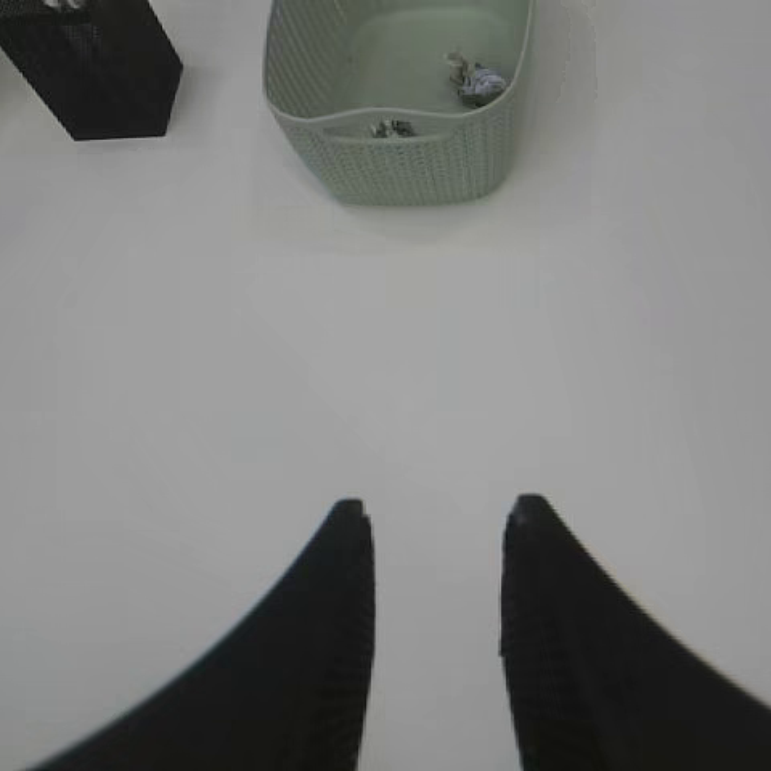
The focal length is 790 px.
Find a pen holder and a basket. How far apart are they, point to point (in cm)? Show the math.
Pen holder: at (100, 60), depth ≈ 50.8 cm
Basket: at (352, 65), depth ≈ 56.8 cm
Difference across the image ≈ 15.6 cm
Depth difference = 56.8 - 50.8 = 6.0 cm
Distance = sqrt(difference across the image^2 + depth difference^2) = sqrt(15.6^2 + 6.0^2) = 16.7 cm
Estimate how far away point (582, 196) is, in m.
0.494
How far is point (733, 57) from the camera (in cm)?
52.5
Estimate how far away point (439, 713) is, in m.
0.373
